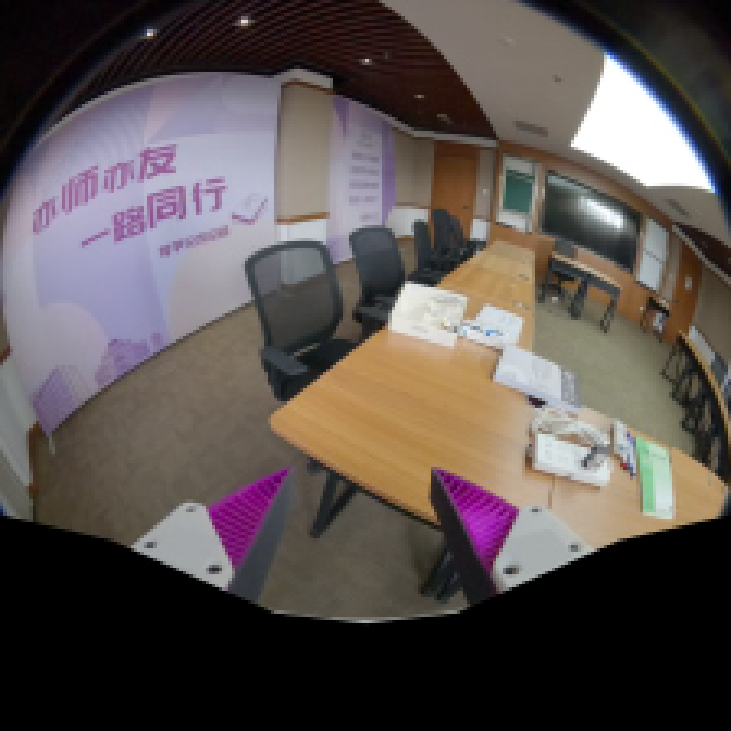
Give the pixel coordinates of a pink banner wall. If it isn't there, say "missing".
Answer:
column 148, row 213
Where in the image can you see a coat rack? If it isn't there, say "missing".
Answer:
missing
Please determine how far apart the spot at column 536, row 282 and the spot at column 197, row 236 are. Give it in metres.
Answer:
5.13 m
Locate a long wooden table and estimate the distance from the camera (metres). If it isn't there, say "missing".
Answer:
column 425, row 409, 0.63 m
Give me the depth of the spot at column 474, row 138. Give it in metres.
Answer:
3.92 m
